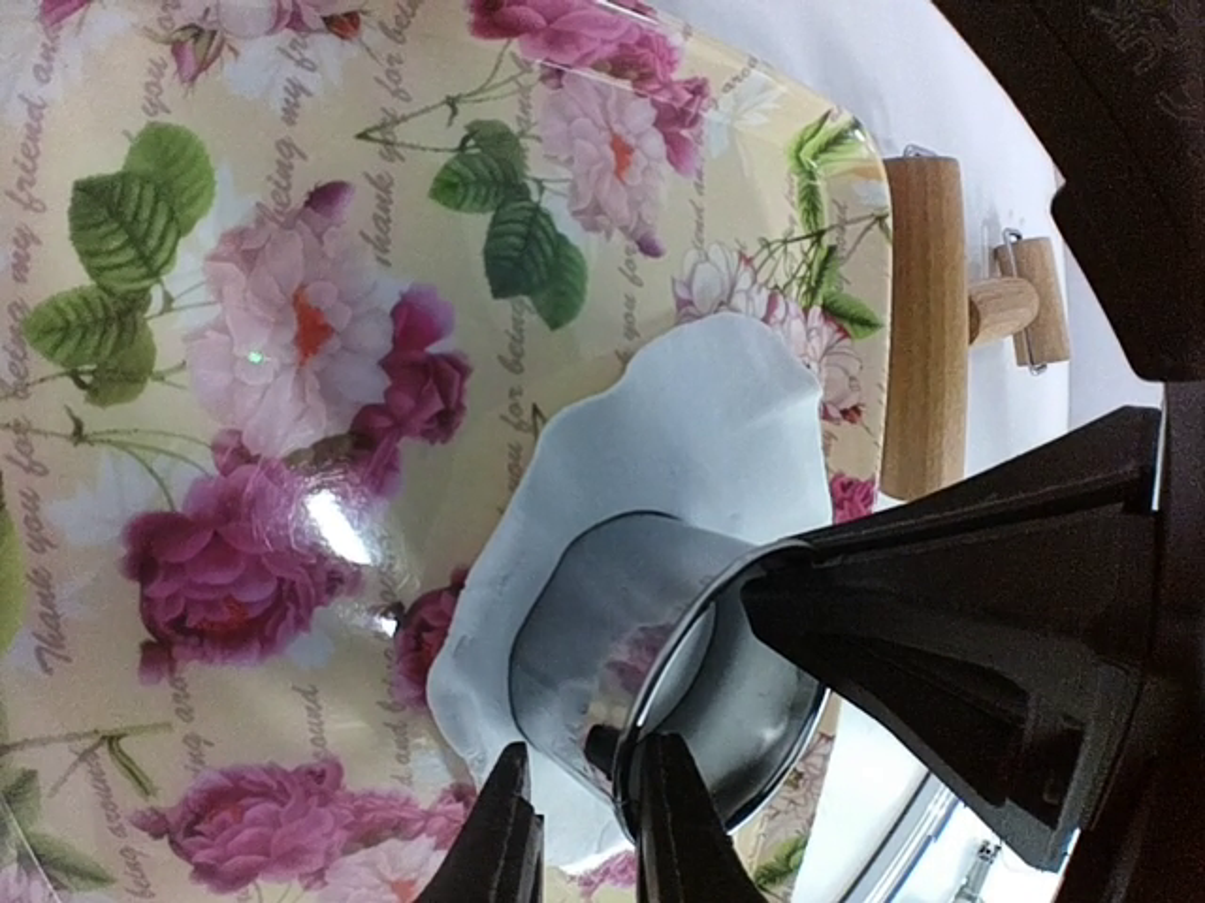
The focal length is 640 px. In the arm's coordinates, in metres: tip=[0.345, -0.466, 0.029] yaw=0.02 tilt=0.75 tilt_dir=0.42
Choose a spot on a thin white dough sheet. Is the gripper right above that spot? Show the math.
Thin white dough sheet: pixel (699, 431)
Spot straight below the gripper: (528, 719)
Gap right in the picture: about 0.042 m
Gap up in the picture: about 0.047 m
Picture right, in the arm's axes = (cos(yaw), sin(yaw)) = (cos(0.02), sin(0.02)) = (1.000, 0.020)
Picture up, in the arm's axes = (-sin(yaw), cos(yaw)) = (-0.020, 1.000)
Move = gap right * picture right + gap up * picture up = 0.042 * (1.000, 0.020) + 0.047 * (-0.020, 1.000) = (0.041, 0.048) m
Goal = tip + move = (0.345, -0.466) + (0.041, 0.048) = (0.386, -0.418) m
Length of the move = sqrt(0.041^2 + 0.048^2) = 0.063 m
Lined up (within 0.02 m)? 0.063 >= 0.02, so no
